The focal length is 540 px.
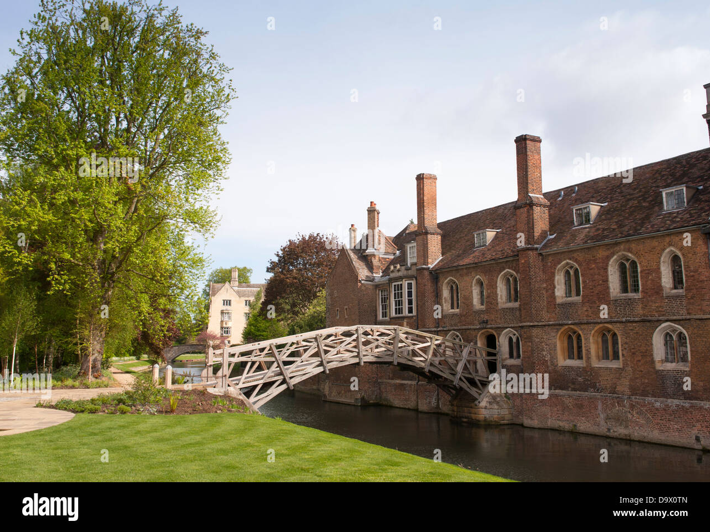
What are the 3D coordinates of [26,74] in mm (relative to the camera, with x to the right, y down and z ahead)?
(-14846, -8657, 24610)

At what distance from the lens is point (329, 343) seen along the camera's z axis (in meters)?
22.5

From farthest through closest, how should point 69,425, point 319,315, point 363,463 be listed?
point 319,315, point 69,425, point 363,463

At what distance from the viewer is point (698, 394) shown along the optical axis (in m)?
18.4

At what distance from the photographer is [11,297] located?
25.9 m

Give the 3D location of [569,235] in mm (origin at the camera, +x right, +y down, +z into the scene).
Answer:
(9489, -1361, 24109)

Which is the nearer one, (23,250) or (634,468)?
(634,468)

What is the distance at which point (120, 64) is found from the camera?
83.3 feet

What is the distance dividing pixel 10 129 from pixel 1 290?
7.70 meters

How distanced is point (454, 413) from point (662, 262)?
12.3 meters

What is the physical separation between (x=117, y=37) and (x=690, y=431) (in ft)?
94.2

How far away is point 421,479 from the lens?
30.9 feet

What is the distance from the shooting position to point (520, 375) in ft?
82.8

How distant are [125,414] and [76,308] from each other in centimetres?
1380

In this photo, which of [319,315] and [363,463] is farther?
[319,315]

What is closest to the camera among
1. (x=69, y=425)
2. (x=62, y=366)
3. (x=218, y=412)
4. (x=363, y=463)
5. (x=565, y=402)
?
(x=363, y=463)

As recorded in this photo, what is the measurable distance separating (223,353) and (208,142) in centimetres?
1266

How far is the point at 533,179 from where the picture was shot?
25484mm

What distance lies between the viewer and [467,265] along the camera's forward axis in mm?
28328

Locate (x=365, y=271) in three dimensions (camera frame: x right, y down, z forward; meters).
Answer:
(0.74, 0.40, 37.00)

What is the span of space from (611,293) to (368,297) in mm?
17541

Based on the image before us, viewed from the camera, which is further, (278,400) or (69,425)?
(278,400)

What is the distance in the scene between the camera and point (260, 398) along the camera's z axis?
19359 mm
